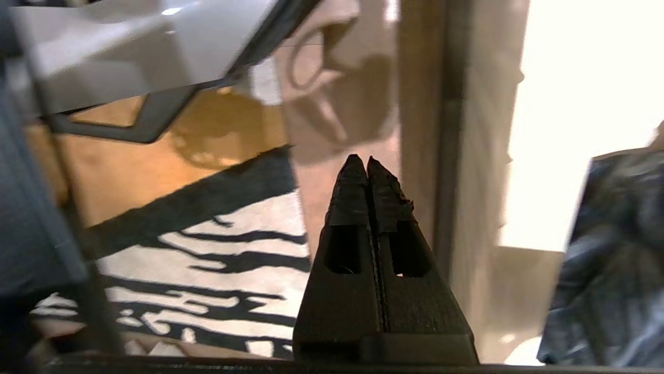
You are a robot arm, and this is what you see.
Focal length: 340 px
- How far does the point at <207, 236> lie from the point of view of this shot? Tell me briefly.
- From the viewpoint of this photo, the point at <207, 236> is 28.4 inches away.
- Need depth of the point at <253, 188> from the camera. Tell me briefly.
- The camera sees the point at <253, 188> at a depth of 24.8 inches.
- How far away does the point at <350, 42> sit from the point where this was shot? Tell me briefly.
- The point at <350, 42> has a depth from the camera of 18.6 inches.
